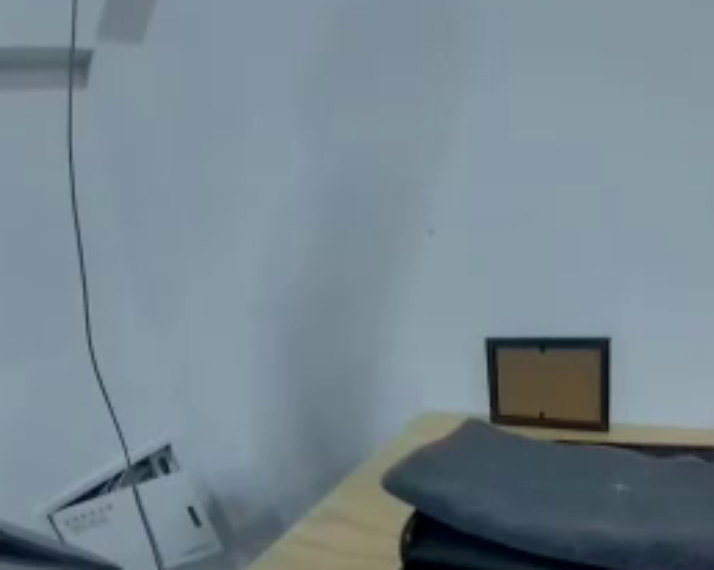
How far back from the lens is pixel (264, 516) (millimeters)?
903
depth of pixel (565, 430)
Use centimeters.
43
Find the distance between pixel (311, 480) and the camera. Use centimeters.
76
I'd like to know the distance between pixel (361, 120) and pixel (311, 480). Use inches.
25
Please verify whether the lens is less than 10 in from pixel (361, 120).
Nope
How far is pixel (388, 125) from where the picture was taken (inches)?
21
